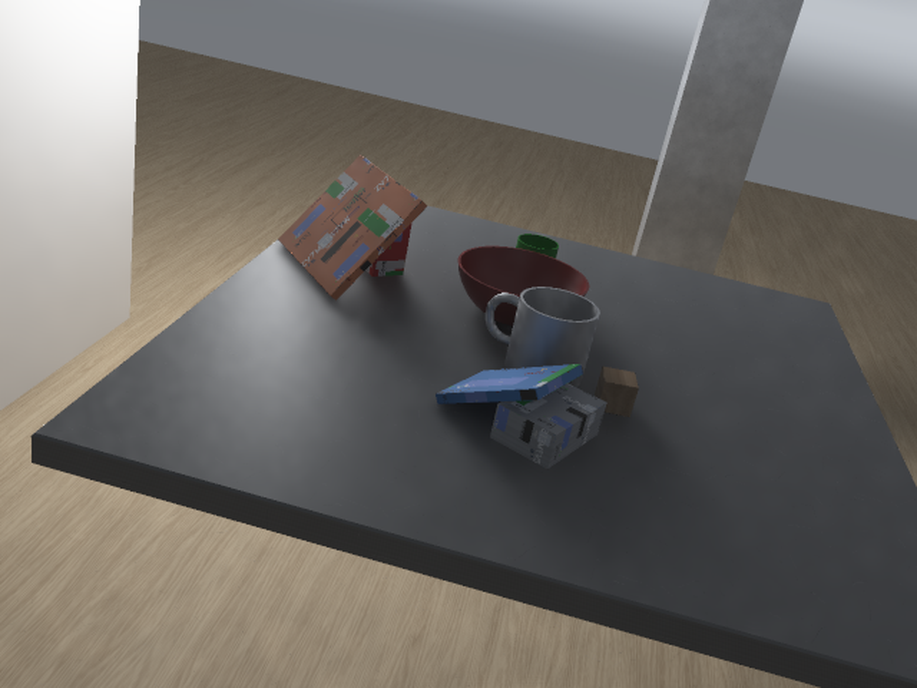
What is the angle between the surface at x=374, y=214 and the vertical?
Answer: 41°.
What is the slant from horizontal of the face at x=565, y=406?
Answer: 0°.
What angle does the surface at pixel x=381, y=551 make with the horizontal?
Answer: 90°.
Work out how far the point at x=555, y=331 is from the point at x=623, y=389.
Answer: 89mm.
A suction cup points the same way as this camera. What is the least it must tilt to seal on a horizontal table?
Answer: 64°.
